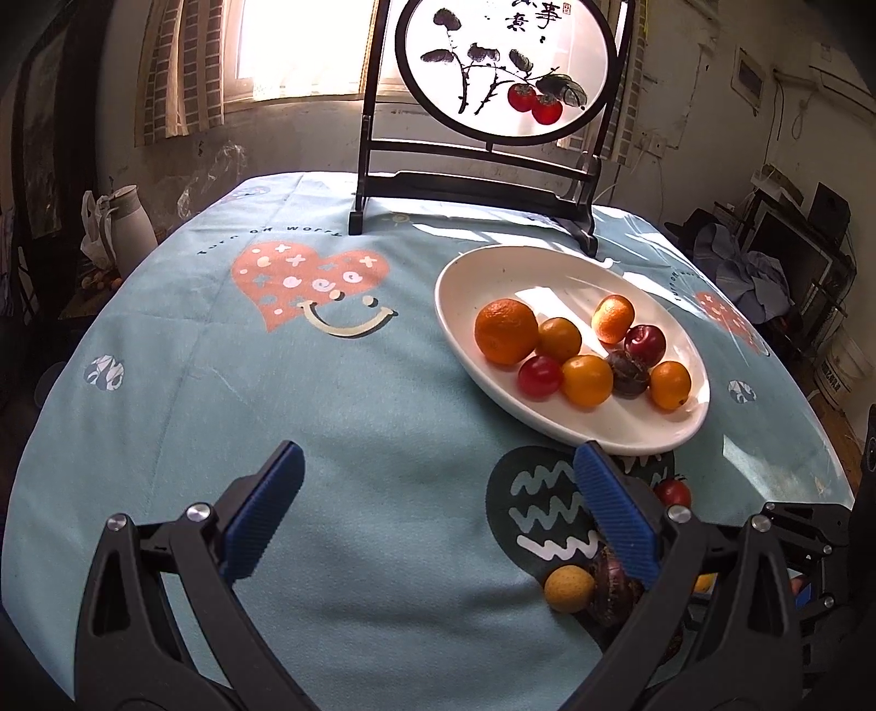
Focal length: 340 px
**Question:** Suppose the fruit located at x=670, y=378 and the orange located at x=506, y=327 switched positions. On which side of the orange located at x=506, y=327 would the fruit located at x=670, y=378 then be, right or left?
**Answer:** left

**Question:** Suppose the fruit located at x=670, y=378 and the orange located at x=506, y=327 swapped positions. From the camera's view, which side of the orange located at x=506, y=327 would the fruit located at x=670, y=378 sit on, left or right?
**Answer:** left

